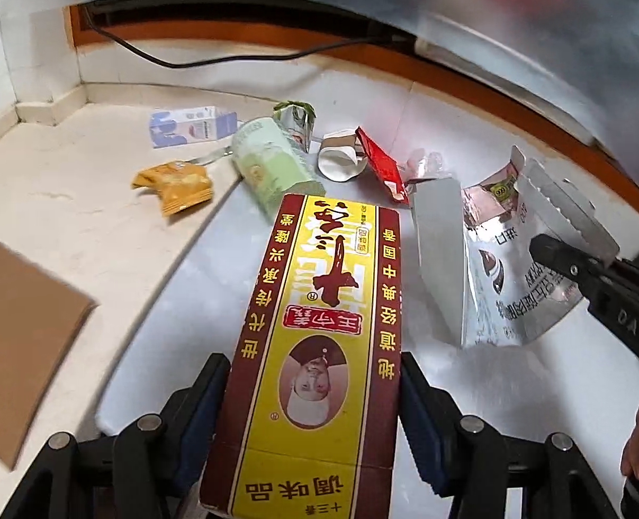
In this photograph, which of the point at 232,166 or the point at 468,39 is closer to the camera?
the point at 468,39

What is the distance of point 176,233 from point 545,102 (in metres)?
0.377

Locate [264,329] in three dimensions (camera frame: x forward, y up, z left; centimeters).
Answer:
(10.9, -2.4, 1.9)

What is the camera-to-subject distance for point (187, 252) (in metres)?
0.267

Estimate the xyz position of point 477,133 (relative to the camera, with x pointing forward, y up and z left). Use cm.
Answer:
(32.8, 14.7, -18.3)

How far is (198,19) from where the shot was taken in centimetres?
30.6

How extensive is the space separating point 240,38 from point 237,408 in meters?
0.392

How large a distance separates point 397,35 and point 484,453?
0.376 m

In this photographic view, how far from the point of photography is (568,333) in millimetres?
279

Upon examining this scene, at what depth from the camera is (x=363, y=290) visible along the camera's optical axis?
122 millimetres

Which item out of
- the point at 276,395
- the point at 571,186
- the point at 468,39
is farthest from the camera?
the point at 468,39

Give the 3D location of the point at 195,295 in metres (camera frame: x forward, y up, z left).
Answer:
(0.243, -0.028, 0.098)

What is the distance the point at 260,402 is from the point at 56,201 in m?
0.356

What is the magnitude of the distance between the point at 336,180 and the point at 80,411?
1.082 ft

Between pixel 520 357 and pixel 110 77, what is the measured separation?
26.35 inches

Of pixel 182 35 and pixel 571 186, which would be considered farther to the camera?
pixel 182 35

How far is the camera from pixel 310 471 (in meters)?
0.078

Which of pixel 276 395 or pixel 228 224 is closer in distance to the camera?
pixel 276 395

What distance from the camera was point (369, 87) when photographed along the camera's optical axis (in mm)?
332

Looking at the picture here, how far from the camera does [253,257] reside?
0.275 meters

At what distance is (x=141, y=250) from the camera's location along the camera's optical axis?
0.847 feet

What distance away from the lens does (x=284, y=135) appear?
288mm

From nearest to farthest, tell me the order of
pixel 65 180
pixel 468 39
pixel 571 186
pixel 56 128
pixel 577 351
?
pixel 571 186
pixel 468 39
pixel 577 351
pixel 65 180
pixel 56 128
